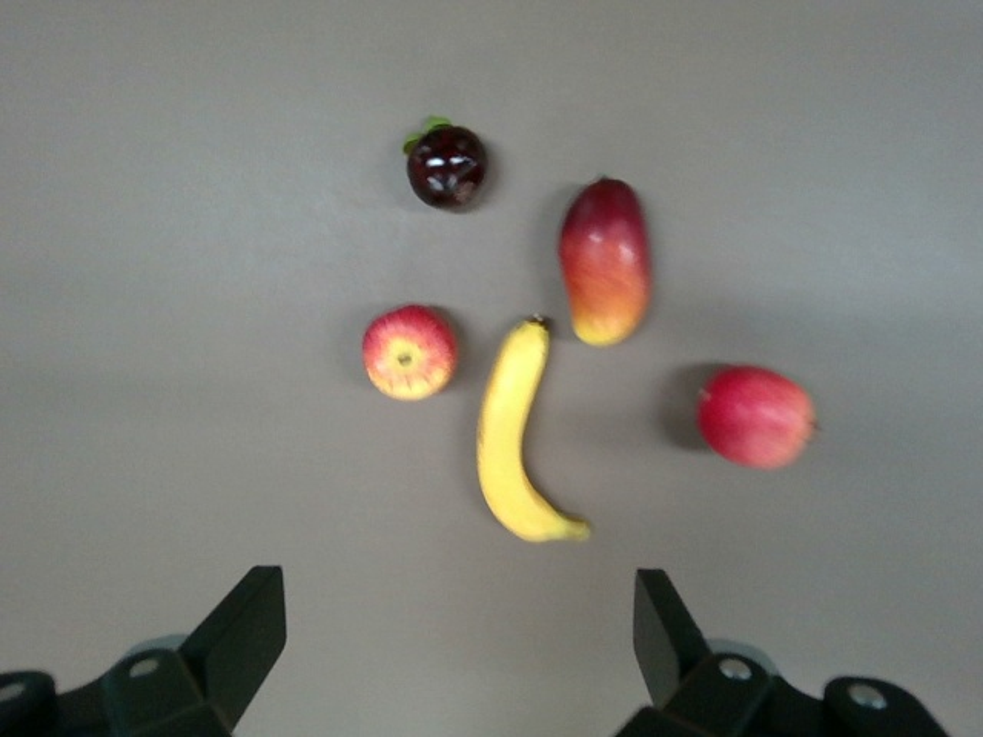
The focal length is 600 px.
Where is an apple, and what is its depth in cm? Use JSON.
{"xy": [407, 344], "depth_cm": 43.7}
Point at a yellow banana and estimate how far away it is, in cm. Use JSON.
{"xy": [516, 505], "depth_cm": 48.5}
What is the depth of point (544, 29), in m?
0.452
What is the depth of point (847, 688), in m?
0.098
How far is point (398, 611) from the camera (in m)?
0.545
